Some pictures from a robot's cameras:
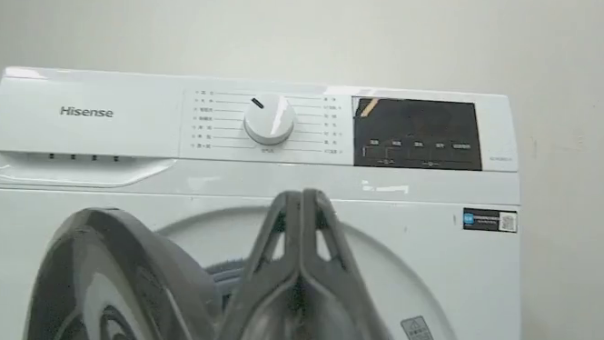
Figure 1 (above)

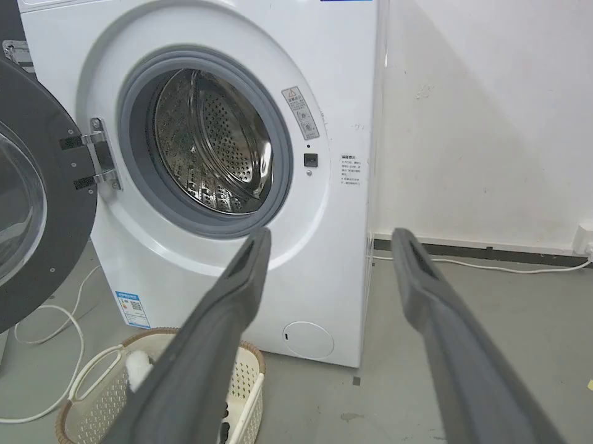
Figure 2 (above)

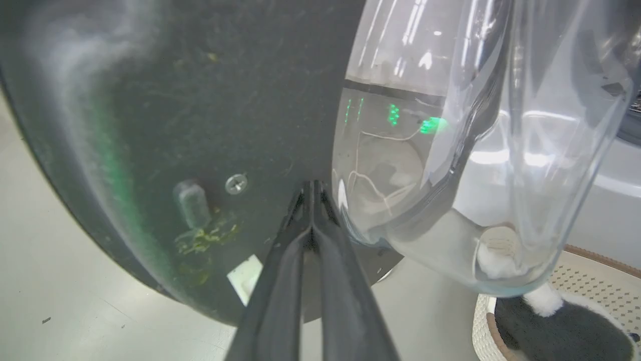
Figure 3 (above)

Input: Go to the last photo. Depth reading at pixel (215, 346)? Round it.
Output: Approximately 52 cm
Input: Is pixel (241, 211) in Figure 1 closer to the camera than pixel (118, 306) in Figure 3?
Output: Yes
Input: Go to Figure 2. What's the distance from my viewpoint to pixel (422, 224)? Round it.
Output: Approximately 101 cm
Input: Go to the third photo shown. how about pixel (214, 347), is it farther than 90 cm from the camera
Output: No
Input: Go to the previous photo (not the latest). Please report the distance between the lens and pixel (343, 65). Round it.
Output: Approximately 40 cm
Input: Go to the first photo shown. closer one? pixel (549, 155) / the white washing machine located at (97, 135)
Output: The white washing machine located at (97, 135)
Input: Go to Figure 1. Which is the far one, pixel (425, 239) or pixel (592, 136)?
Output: Pixel (592, 136)
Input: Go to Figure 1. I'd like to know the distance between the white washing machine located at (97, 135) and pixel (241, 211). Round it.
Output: Approximately 18 cm
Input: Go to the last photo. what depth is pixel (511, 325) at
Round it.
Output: Approximately 41 cm
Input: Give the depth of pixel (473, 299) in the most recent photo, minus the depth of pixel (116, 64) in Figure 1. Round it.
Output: -50 cm
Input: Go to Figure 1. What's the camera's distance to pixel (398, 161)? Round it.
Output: Approximately 52 cm
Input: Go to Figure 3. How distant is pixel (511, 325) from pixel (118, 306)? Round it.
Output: Approximately 84 cm
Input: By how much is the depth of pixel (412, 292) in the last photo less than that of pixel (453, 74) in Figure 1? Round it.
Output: 53 cm
